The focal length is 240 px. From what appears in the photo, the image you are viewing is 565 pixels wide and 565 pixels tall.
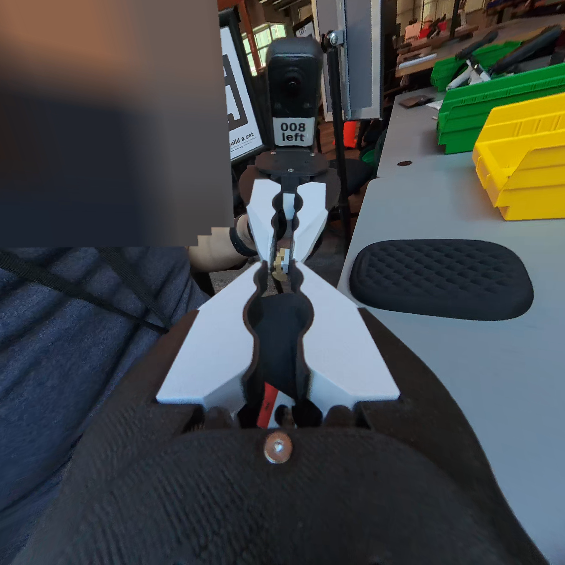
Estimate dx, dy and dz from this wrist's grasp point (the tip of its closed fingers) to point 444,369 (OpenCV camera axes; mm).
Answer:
(152, 94, 67)

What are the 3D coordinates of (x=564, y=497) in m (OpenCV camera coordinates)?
(0.176, 0.134, 0.148)

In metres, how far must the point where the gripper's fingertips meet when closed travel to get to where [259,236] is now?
0.030

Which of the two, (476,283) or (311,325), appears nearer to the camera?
(311,325)

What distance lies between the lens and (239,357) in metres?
0.075

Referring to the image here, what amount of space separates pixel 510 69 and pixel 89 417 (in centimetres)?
110.0

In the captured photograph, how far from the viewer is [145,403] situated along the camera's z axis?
0.204 ft

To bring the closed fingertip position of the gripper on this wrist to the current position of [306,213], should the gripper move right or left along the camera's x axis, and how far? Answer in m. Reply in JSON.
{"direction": "right", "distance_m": 0.020}

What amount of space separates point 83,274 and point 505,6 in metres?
7.353

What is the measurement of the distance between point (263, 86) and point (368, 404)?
1657 mm

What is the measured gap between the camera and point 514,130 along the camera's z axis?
1.346 feet

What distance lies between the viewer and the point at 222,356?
75mm

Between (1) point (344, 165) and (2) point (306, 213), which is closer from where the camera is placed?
(2) point (306, 213)

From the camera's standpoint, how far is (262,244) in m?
0.166

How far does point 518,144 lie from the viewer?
41.7cm

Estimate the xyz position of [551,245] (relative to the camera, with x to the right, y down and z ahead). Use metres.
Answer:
(0.331, -0.045, 0.291)

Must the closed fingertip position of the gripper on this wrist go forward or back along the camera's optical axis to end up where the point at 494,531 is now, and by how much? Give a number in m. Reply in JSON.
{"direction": "back", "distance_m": 0.111}

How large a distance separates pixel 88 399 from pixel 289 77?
1.006 ft

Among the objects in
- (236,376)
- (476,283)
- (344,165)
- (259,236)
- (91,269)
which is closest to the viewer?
(236,376)

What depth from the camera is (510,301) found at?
0.767ft

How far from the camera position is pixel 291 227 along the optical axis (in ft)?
0.810

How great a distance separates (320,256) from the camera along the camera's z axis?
5.147ft

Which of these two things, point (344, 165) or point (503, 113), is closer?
point (503, 113)

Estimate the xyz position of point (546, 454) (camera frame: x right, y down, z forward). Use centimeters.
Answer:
(18.2, 11.8, 16.3)

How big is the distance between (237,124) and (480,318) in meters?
0.733

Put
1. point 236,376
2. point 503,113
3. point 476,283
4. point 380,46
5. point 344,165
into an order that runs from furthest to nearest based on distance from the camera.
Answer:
point 344,165, point 380,46, point 503,113, point 476,283, point 236,376
